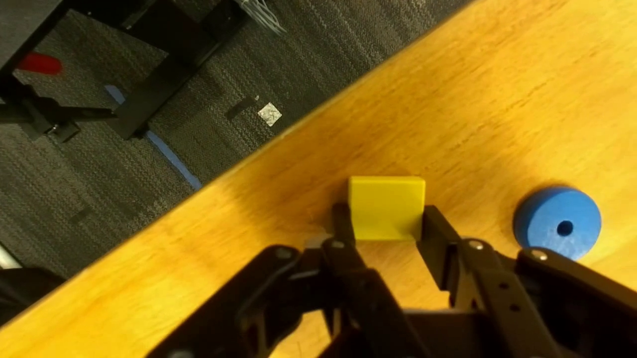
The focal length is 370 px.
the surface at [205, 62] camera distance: 933 millimeters.
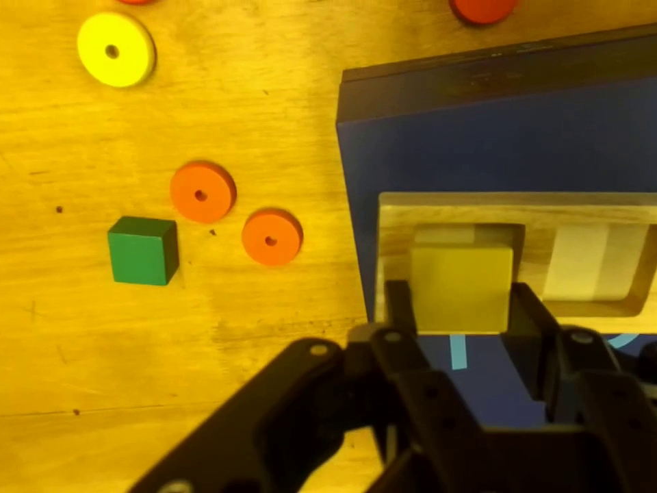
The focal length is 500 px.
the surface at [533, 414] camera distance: 224 millimeters.
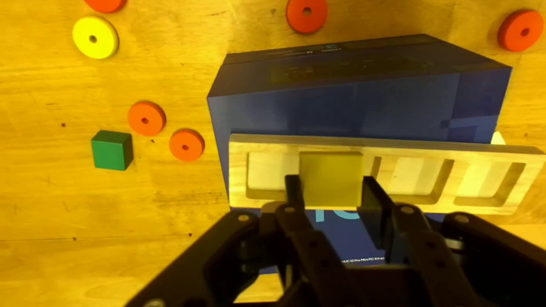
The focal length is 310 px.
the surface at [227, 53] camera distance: 301 millimeters.
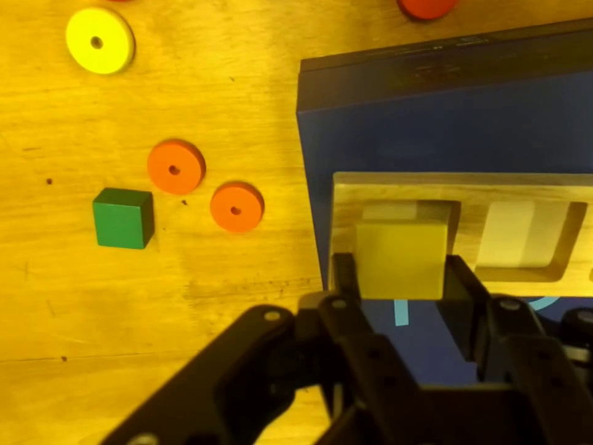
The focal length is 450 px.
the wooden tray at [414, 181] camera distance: 175 millimeters.
